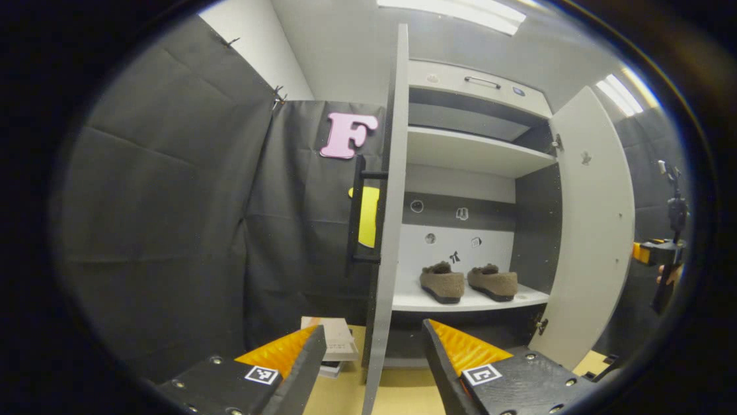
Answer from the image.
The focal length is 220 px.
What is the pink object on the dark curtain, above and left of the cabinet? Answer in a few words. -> A letter F
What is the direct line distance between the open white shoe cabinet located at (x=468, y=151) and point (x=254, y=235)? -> About 106.9 cm
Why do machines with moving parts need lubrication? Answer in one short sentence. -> Lubrication reduces friction and wear between moving parts.
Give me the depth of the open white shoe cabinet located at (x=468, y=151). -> About 57.0 cm
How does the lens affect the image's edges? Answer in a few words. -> Fisheye distortion with dark corners
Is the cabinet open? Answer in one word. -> Yes
